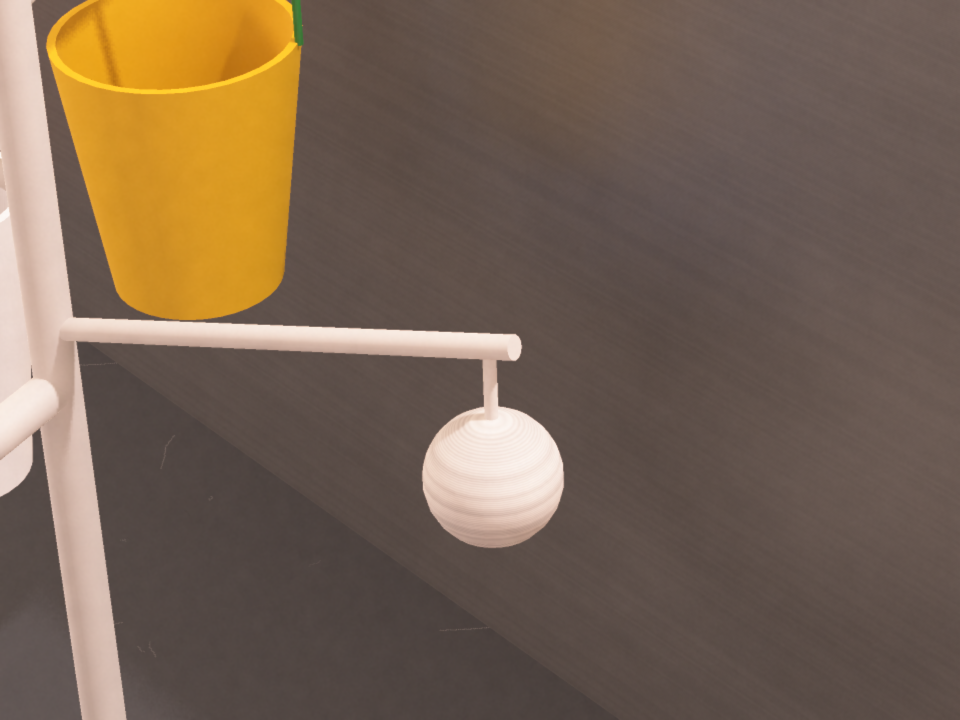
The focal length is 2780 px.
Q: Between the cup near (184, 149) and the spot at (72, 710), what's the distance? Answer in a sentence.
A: The straight-line distance between the cup near (184, 149) and the spot at (72, 710) is 26.8 centimetres.
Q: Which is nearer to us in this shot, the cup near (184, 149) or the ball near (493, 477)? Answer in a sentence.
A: When the cup near (184, 149) and the ball near (493, 477) are compared by distance to the camera, the closer is the ball.
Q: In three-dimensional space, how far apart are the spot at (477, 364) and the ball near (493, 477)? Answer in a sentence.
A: The real-world distance between the spot at (477, 364) and the ball near (493, 477) is approximately 28.6 centimetres.
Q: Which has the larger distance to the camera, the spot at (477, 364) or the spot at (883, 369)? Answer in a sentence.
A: Comparing how far the spot at (477, 364) and the spot at (883, 369) are from the camera, the farther is the spot at (477, 364).
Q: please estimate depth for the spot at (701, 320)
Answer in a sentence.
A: Relative to the camera, the spot at (701, 320) sits at a depth of 92.9 centimetres.
